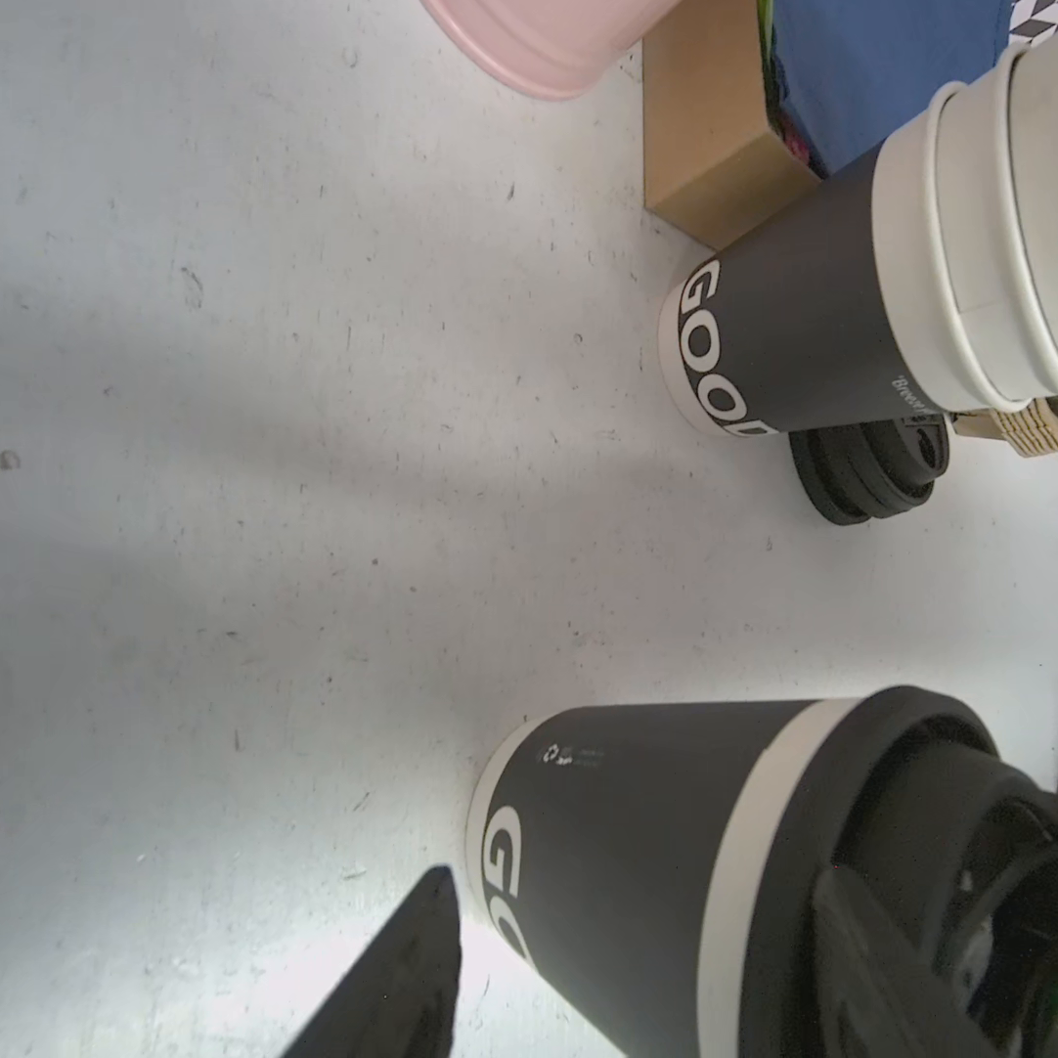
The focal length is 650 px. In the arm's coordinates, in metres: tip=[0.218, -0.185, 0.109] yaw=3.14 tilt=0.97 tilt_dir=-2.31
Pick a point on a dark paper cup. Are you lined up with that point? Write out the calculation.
Dark paper cup: pixel (629, 851)
Going straight down, the gripper lands at: (609, 888)
Gap right in the picture ~ 0.026 m
Gap up in the picture ~ -0.004 m
Picture right, in the arm's axes = (cos(yaw), sin(yaw)) = (cos(3.14), sin(3.14)) = (-1.000, 0.002)
Picture up, in the arm's axes = (-sin(yaw), cos(yaw)) = (-0.002, -1.000)
Move = gap right * picture right + gap up * picture up = 0.026 * (-1.000, 0.002) + (-0.004) * (-0.002, -1.000) = (-0.026, 0.004) m
New position = tip + move = (0.218, -0.185) + (-0.026, 0.004) = (0.192, -0.181) m
Length of the move = sqrt((-0.026)**2 + 0.004**2) = 0.026 m
Lined up (within 0.02 m)? 0.026 >= 0.02, so no
